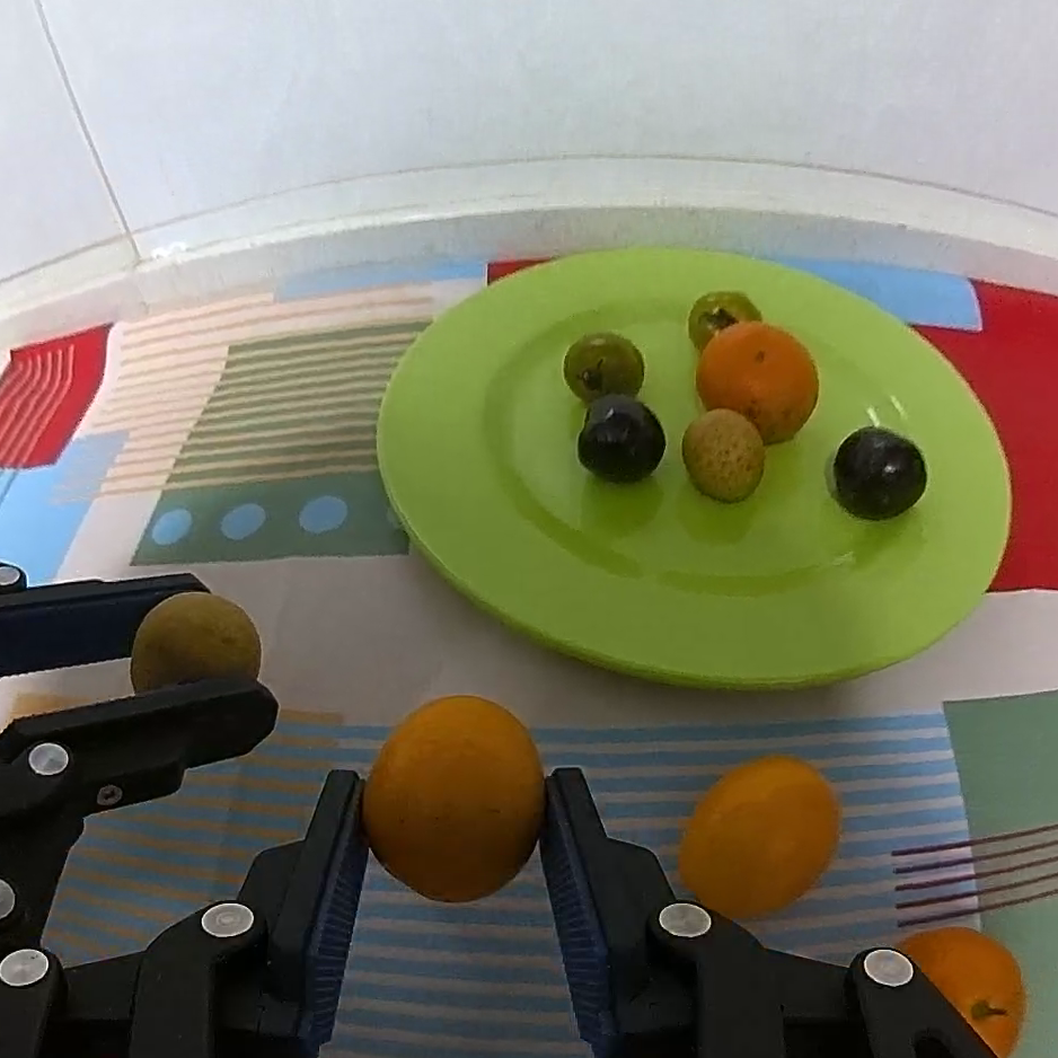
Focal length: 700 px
Q: Someone says the smaller orange at column 754, row 368 is farther from the camera than the bigger orange at column 452, row 801. Are they right?
A: yes
Q: Should the camera pan left to bring the smaller orange at column 754, row 368 to the centre of the shot?
A: no
Q: If a torch held at the camera lights two identical objects, which ends up lit more strongly, the bigger orange at column 452, row 801 or the smaller orange at column 754, row 368?
A: the bigger orange
Q: Which side of the smaller orange at column 754, row 368 is the bigger orange at column 452, row 801 not on, left or right?
A: right
Q: Sliding a ruler held flat across the picture from its top edge downward, which of the bigger orange at column 452, row 801 or the smaller orange at column 754, row 368 does the ruler reach first?
A: the smaller orange
